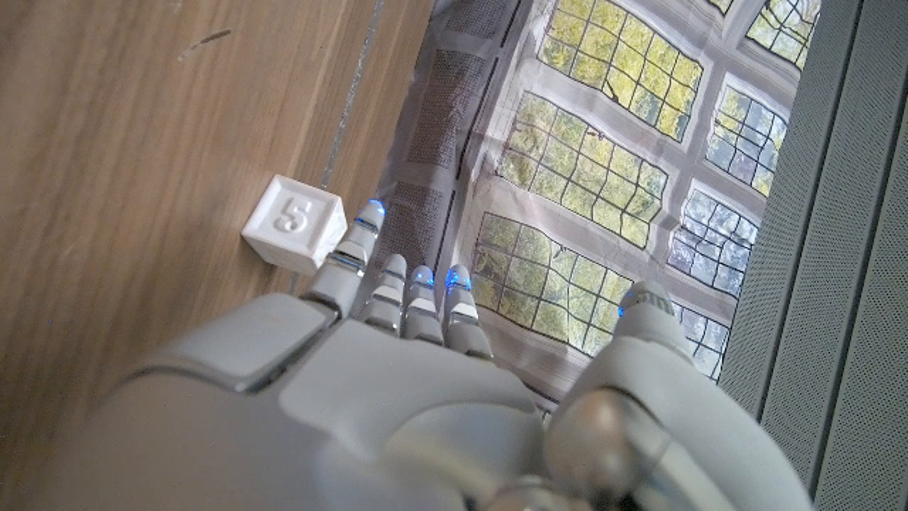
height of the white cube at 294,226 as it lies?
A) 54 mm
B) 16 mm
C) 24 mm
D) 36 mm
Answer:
A)
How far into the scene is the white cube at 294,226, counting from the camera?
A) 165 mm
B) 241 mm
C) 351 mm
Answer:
B)
